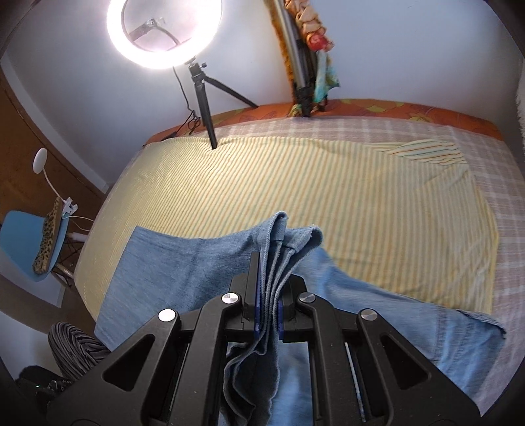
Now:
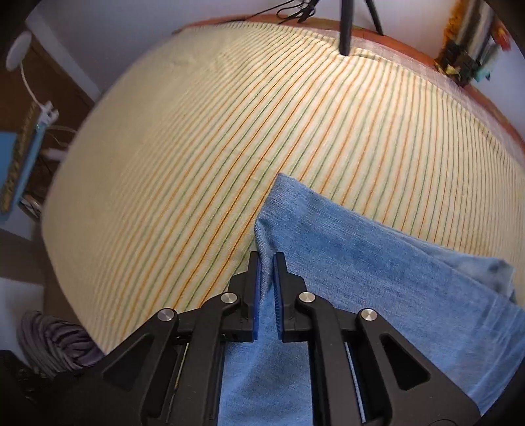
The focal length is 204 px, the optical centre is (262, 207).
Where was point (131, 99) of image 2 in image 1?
[120, 202]
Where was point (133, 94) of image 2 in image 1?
[120, 199]
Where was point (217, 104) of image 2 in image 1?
[150, 204]
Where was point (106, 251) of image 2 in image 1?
[107, 277]
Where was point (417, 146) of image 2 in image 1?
[231, 196]
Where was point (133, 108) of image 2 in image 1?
[120, 208]
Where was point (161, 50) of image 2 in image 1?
[134, 165]
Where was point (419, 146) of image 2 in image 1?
[232, 195]
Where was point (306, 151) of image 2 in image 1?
[174, 220]
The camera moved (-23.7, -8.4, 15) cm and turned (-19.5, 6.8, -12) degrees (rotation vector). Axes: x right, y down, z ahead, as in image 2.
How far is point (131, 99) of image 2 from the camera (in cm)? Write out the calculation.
Same point in image 1: (120, 202)
Lens distortion: too large to triangulate
Depth by eye ≈ 25.6 cm
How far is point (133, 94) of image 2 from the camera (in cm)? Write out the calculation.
Same point in image 1: (120, 199)
Lens distortion: too large to triangulate
Depth by eye ≈ 26.2 cm
